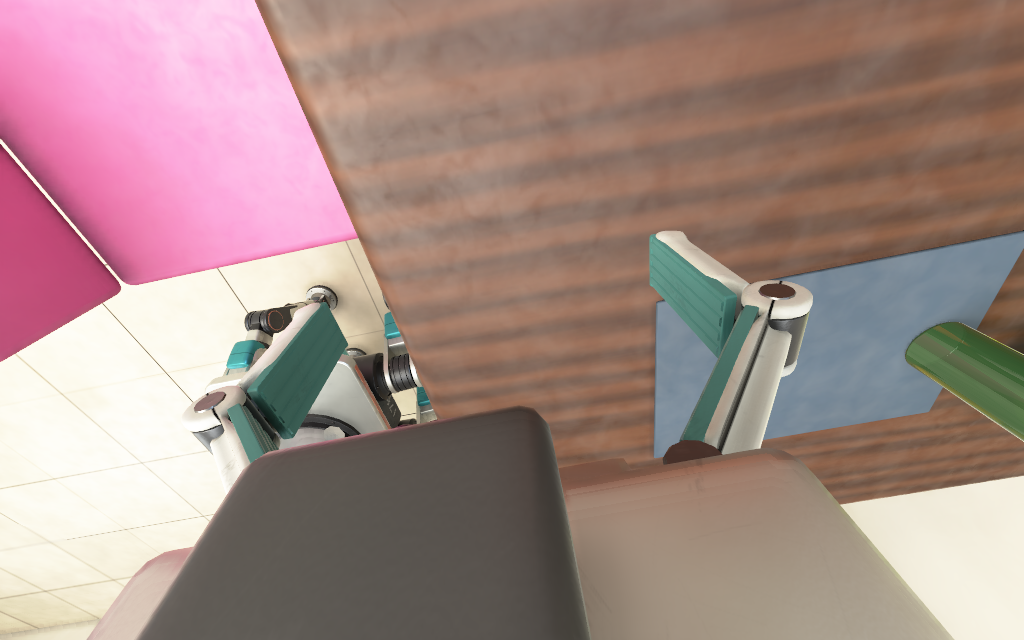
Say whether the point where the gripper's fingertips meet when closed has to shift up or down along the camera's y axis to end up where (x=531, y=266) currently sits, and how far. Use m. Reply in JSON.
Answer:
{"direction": "up", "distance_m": 0.043}

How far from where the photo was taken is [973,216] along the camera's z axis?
392mm

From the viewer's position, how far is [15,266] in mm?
539

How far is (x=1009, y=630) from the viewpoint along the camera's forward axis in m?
1.056

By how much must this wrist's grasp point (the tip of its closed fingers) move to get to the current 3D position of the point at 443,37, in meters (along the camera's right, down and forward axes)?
(-0.042, -0.203, 0.116)

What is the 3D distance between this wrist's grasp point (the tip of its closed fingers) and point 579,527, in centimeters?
13.2

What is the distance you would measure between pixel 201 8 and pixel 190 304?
41.70 inches

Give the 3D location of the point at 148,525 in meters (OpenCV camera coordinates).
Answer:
(-1.811, 1.024, 1.879)

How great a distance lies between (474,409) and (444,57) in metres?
0.385

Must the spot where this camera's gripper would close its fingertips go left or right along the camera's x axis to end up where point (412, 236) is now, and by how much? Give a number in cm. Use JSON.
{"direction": "left", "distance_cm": 8.8}

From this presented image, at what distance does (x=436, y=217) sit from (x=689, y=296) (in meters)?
0.280

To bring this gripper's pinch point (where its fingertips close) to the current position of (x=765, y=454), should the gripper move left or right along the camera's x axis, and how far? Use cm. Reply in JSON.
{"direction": "right", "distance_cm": 4.4}

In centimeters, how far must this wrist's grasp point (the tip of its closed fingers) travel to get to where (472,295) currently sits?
24.0

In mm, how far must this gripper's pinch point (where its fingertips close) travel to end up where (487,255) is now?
221

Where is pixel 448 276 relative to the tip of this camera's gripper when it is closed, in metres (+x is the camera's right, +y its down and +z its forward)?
(-0.057, -0.033, 0.224)

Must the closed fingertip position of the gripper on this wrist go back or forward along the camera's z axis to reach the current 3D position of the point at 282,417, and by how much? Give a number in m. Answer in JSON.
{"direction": "back", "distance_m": 0.044}

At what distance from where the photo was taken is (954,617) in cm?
120.9

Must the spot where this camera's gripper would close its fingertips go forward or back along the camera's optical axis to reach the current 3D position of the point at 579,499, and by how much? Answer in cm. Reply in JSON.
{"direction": "back", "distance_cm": 12.2}

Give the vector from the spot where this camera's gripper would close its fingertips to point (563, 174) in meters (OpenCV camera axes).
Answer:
(0.057, -0.121, 0.175)

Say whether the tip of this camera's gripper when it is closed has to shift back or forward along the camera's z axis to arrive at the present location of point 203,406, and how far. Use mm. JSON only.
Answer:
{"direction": "back", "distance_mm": 57}
